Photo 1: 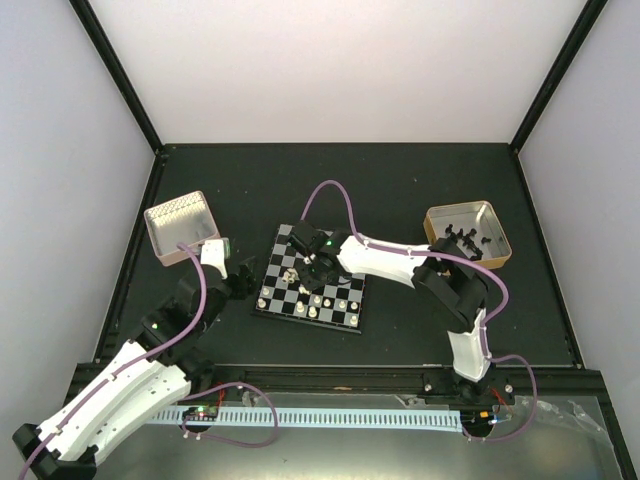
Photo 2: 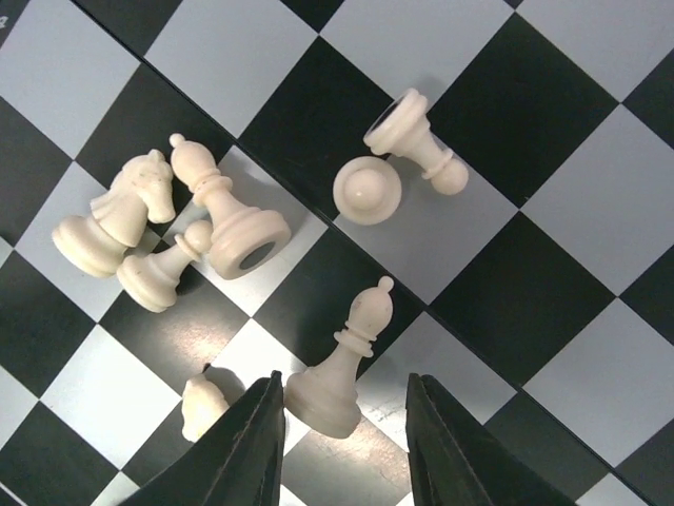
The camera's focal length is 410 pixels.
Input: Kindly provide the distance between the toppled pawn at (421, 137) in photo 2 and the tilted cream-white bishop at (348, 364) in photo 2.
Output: approx 5.4 cm
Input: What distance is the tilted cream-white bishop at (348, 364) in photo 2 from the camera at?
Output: Looks like 9.7 cm.
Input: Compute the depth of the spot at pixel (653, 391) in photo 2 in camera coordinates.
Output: 9.9 cm from the camera.
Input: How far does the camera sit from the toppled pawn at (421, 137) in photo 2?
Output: 8.7 cm, roughly.
